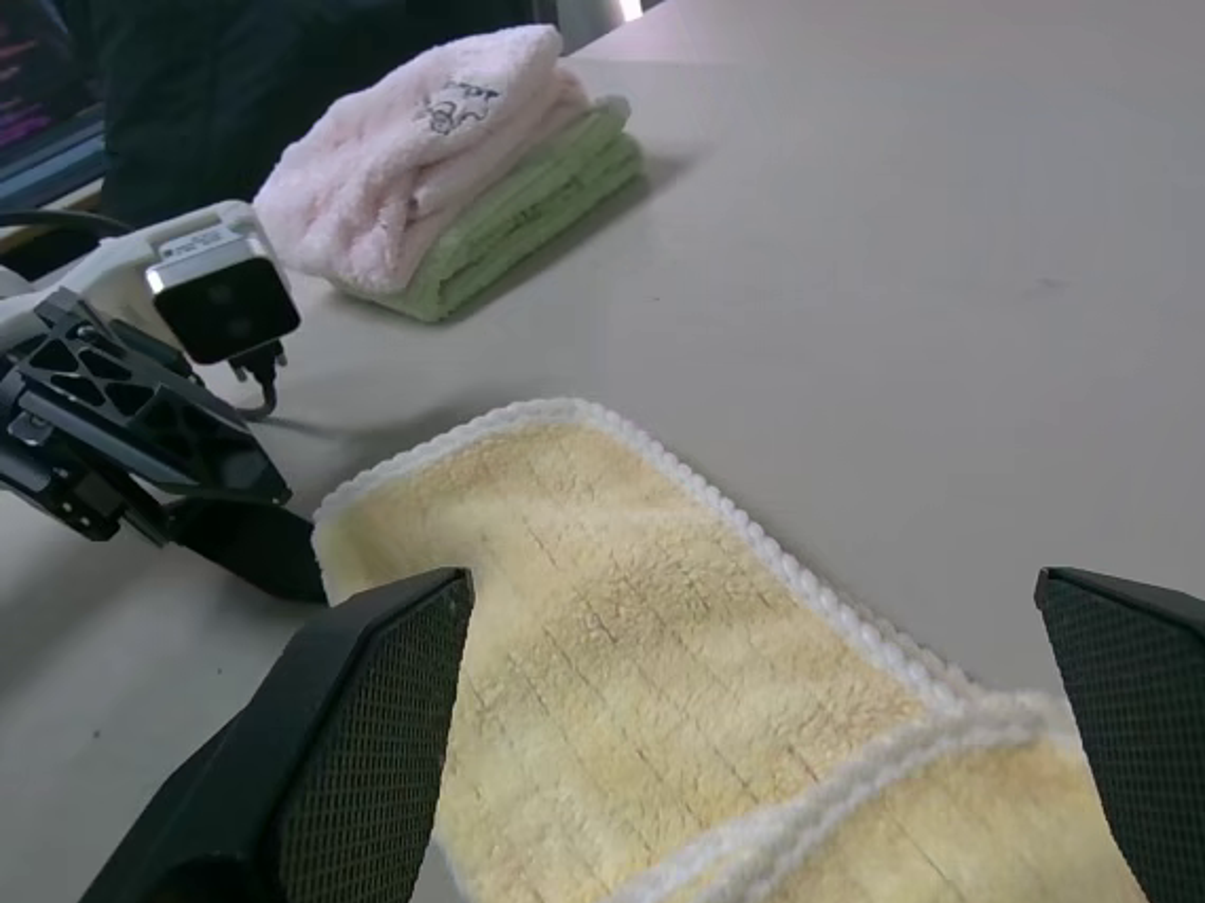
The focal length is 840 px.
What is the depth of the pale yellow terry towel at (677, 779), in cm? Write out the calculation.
Actual span: about 12.7 cm
Edge pixels: (453, 868), (954, 670)
Span in the image = sqrt((954 - 453)^2 + (868 - 670)^2) = 539 px
Distance = focal length * actual span / span in the image = 840 * 12.7 / 539 = 19.8 cm
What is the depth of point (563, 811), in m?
0.200
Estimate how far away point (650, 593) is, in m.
0.233
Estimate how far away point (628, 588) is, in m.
0.237
